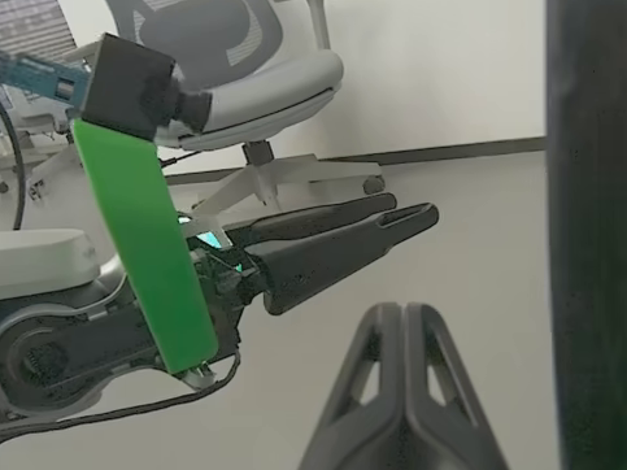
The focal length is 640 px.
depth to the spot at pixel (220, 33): 1.9 m
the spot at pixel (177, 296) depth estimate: 0.2 m
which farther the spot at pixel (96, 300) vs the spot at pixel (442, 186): the spot at pixel (442, 186)
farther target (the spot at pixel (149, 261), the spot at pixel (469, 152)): the spot at pixel (469, 152)
